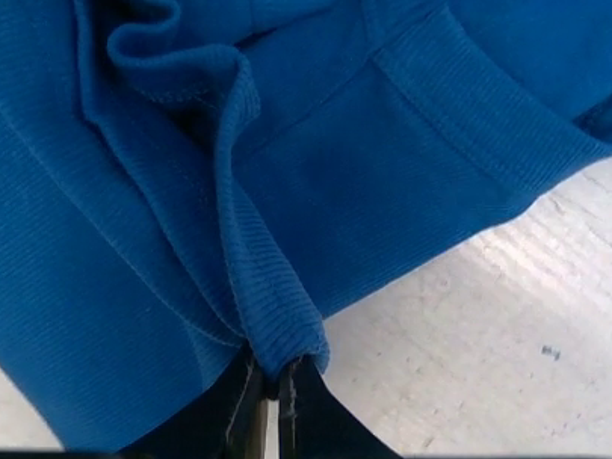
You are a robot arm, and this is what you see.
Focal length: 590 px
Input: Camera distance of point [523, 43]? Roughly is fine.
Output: roughly 18 cm
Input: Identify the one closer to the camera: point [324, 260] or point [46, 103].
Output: point [46, 103]
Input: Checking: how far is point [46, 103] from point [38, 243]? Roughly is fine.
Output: roughly 4 cm
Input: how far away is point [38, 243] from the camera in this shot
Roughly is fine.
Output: roughly 18 cm
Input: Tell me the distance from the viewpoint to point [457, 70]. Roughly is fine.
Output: roughly 18 cm
